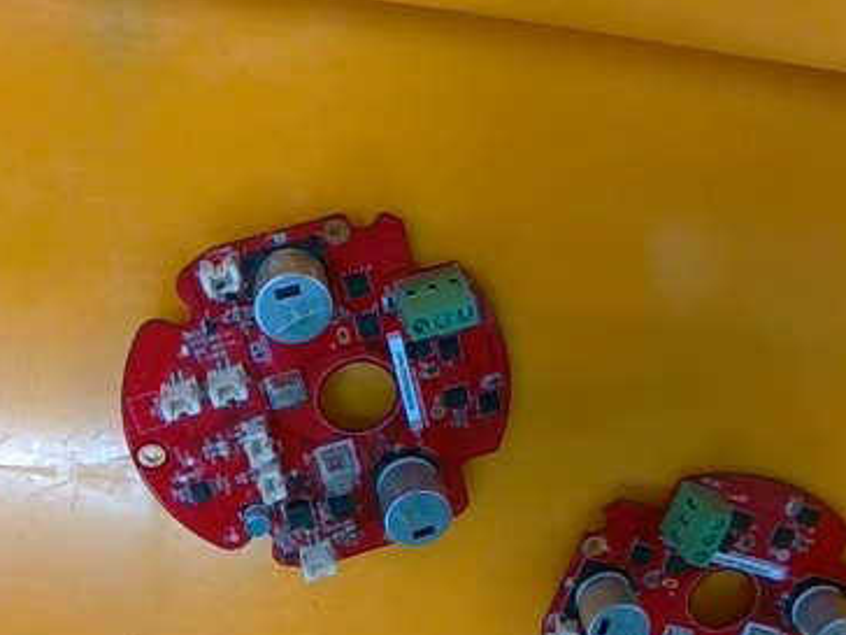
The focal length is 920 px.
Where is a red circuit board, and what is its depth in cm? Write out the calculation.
Position in the image: (459, 396)
Edges: (126, 438), (503, 346)
Size in pixels = √((503 - 126)² + (438 - 346)²) = 388 px
True size ≈ 9.1 cm
Depth = focal length × true size / size in pixels = 920 × 9.1 / 388 = 21.6 cm
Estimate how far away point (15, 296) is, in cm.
21.3
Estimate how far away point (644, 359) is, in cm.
22.8
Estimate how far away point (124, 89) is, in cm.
19.5
